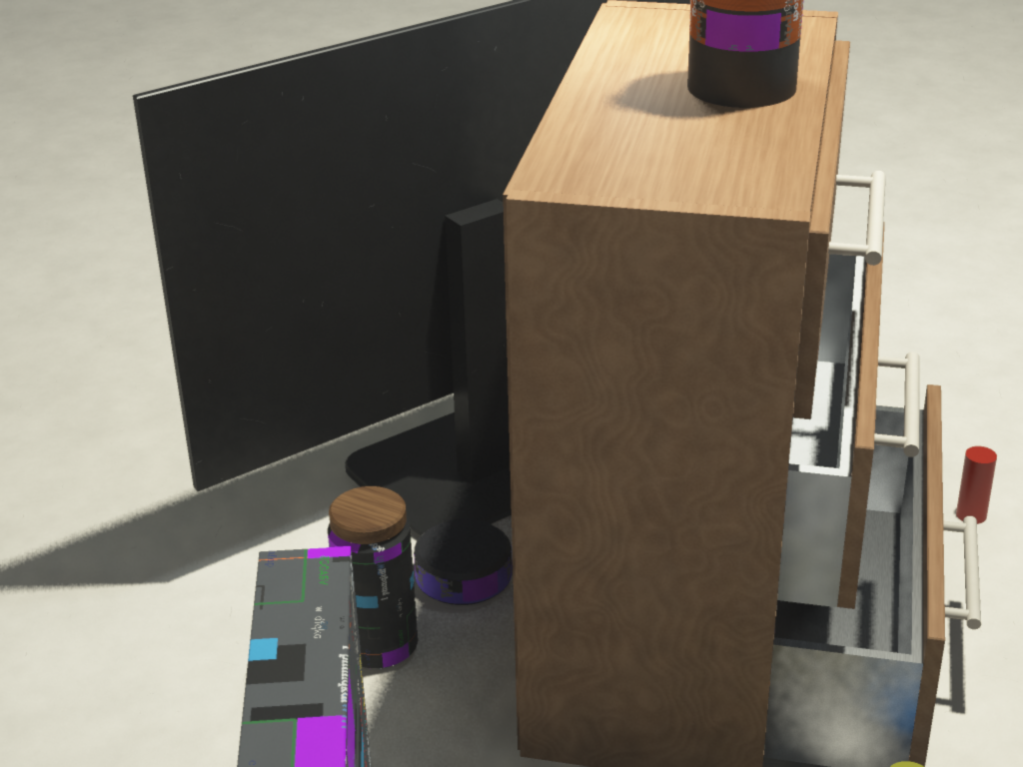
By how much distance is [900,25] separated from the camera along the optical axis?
258.2 centimetres

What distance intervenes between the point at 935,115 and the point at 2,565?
1454mm

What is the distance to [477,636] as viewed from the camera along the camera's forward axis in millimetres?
1333

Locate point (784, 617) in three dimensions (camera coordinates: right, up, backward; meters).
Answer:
(0.227, -0.194, -1.320)

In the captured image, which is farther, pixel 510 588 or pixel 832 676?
pixel 510 588

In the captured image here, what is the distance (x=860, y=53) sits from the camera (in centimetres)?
247.7

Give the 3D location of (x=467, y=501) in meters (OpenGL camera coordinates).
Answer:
(-0.041, -0.110, -1.479)

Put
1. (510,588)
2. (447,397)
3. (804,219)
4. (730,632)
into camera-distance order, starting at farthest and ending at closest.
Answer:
(447,397) → (510,588) → (730,632) → (804,219)

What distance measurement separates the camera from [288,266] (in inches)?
51.46

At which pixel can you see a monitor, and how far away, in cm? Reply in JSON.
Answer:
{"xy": [354, 248], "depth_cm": 133.9}

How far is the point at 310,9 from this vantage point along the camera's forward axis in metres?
2.712

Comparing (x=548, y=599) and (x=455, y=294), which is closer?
(x=548, y=599)

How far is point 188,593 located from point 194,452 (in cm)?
13.8

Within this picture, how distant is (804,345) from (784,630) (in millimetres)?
385

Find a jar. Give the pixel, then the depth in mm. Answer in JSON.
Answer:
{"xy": [379, 571], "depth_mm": 1243}

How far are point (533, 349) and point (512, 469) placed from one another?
0.338ft

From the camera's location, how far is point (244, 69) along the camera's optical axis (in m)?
1.209

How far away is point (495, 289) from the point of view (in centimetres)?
141.6

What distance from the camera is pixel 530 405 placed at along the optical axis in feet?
3.422
